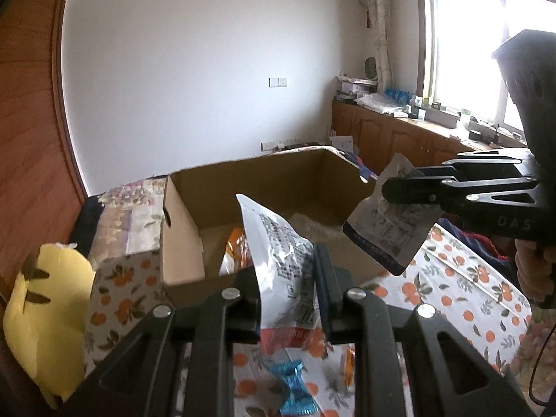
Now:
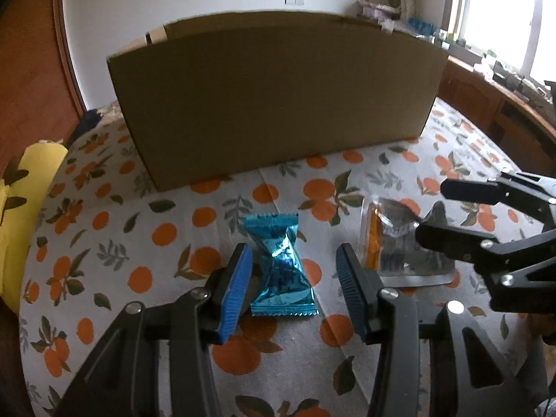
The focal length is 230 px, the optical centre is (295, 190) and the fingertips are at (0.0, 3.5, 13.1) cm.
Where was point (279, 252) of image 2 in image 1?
[292, 384]
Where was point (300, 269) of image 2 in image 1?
[305, 389]
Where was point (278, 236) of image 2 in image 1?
[291, 374]
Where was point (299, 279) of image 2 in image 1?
[305, 394]
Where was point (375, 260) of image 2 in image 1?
[350, 380]
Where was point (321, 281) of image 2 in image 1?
[318, 392]
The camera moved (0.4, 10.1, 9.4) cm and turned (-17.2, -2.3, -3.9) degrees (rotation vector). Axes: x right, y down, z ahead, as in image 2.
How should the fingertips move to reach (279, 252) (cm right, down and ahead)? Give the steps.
In image 1: (292, 384)
Lens distortion: too large to triangulate
Depth ≈ 12.8 cm
Right of the camera = (x - centre x) * depth / focal length = (279 - 295) * 12.8 / 230 = -0.9 cm
Down from the camera = (y - centre y) * depth / focal length = (252 - 190) * 12.8 / 230 = 3.5 cm
Offset = (right, down, depth) - fingertips = (-0.9, 3.5, 12.8) - (0.0, 3.5, 13.1) = (-0.9, 0.0, -0.3) cm
Is that point where the fingertips would close? yes
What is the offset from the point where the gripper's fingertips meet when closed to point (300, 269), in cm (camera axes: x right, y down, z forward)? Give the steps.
In image 1: (305, 389)
Lens distortion: too large to triangulate
Depth ≈ 13.0 cm
Right of the camera ≈ 0.4 cm
Down from the camera ≈ 4.6 cm
Offset = (right, down, depth) - fingertips = (0.4, 4.6, 13.0) - (0.0, 3.5, 13.1) = (0.4, 1.1, -0.1) cm
Is that point where the fingertips would close? maybe
